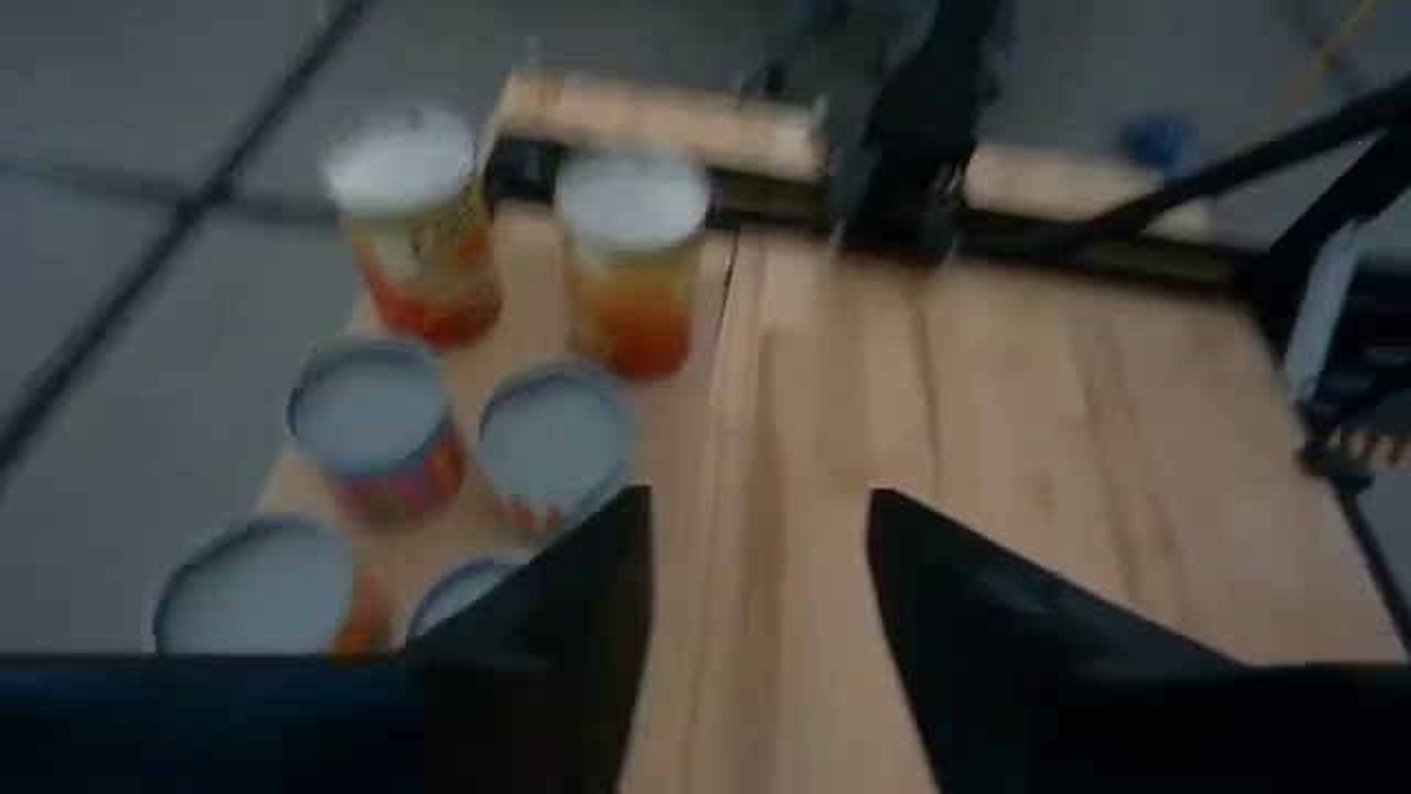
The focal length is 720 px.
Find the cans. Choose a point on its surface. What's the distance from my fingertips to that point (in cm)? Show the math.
Where the fingertips would meet: at (776, 529), depth ≈ 11.0 cm
Cans: at (378, 431), depth ≈ 28.3 cm
Ahead = object depth − fingertip depth = 28.3 − 11.0 = 17.3 cm
Right of the fingertips ≈ -14.2 cm
Down from the fingertips ≈ -0.9 cm
Distance = √(ahead² + right² + down²) = √(17.3² + (-14.2)² + (-0.9)²) = 22.4 cm
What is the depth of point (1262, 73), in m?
2.833
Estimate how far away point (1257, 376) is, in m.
0.640
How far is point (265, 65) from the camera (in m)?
2.138
